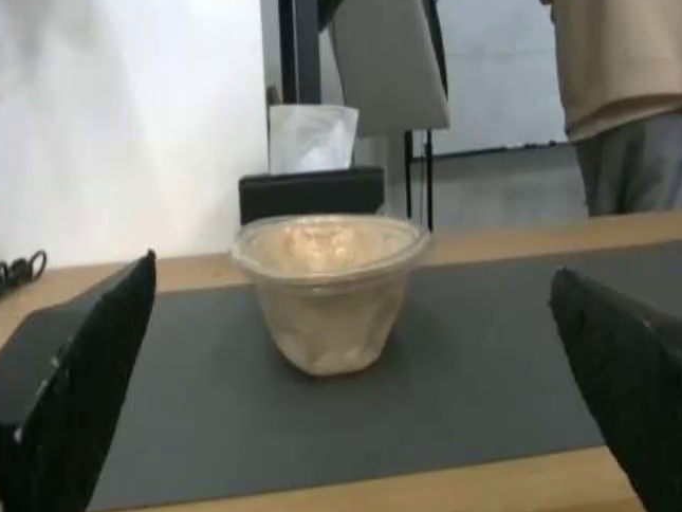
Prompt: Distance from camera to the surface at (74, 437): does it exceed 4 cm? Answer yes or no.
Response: yes

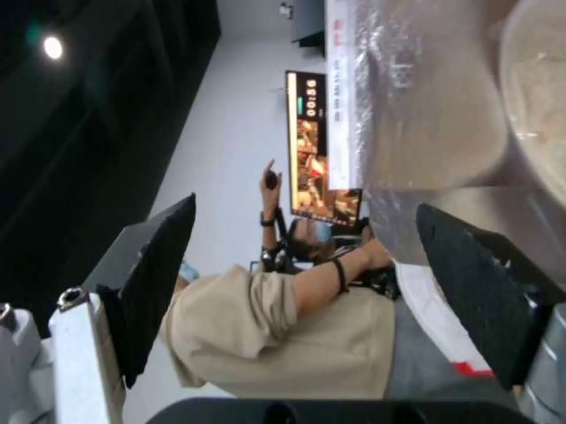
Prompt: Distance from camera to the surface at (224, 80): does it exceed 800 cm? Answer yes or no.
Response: no

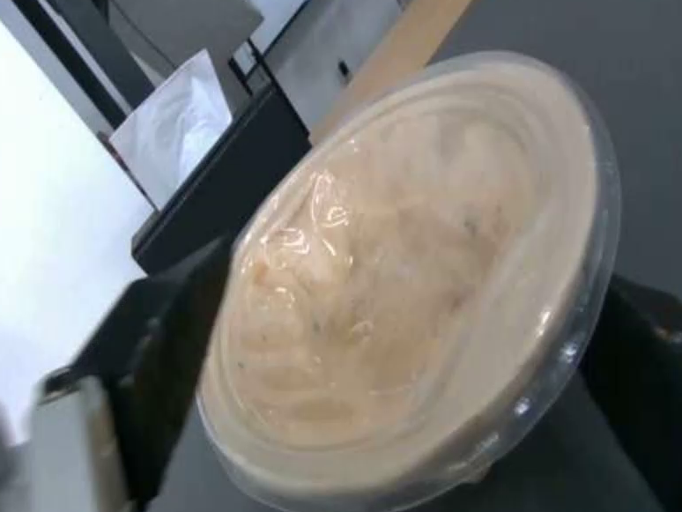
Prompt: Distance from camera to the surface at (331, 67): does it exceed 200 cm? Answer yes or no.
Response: yes

